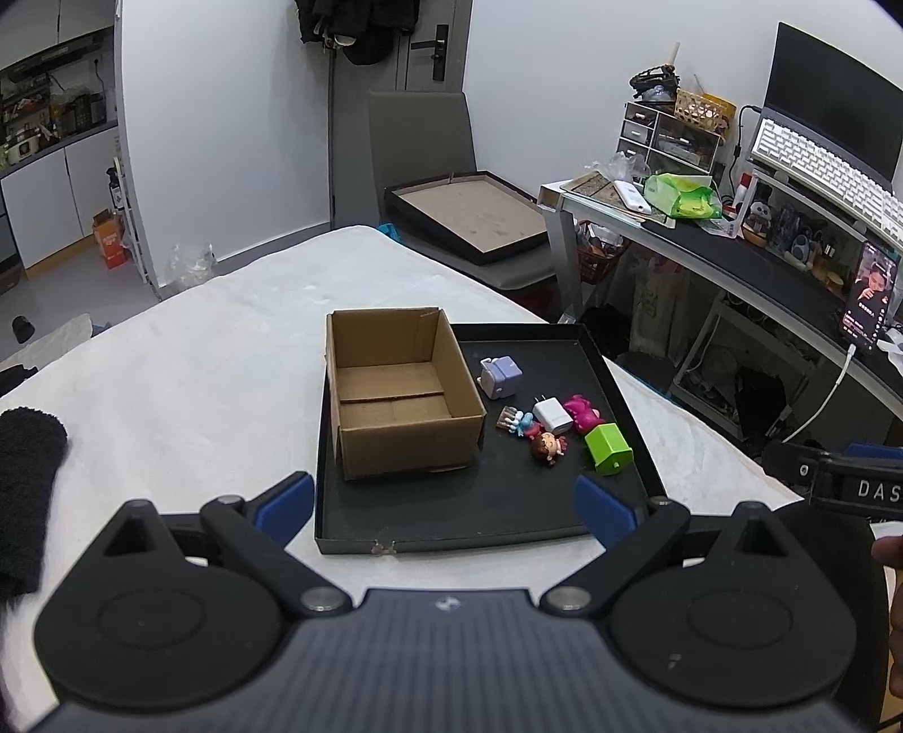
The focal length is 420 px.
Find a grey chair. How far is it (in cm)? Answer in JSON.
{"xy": [429, 147], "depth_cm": 105.6}
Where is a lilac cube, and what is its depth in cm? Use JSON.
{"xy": [501, 376], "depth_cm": 54.2}
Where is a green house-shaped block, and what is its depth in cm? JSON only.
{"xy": [607, 447], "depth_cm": 46.7}
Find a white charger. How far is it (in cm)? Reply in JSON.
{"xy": [552, 416], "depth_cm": 53.0}
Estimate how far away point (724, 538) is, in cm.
7.0
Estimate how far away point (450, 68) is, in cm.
107.6
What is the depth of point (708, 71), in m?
0.60
